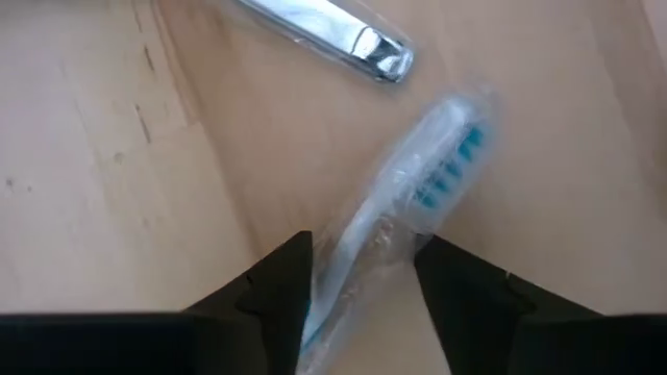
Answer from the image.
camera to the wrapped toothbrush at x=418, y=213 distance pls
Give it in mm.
It's about 88 millimetres away.
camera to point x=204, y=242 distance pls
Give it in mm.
It's about 100 millimetres away.
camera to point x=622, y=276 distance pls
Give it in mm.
It's about 88 millimetres away.
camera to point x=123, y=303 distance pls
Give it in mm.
It's about 105 millimetres away.
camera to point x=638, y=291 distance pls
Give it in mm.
It's about 88 millimetres away.
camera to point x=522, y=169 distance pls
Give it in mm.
It's about 86 millimetres away.
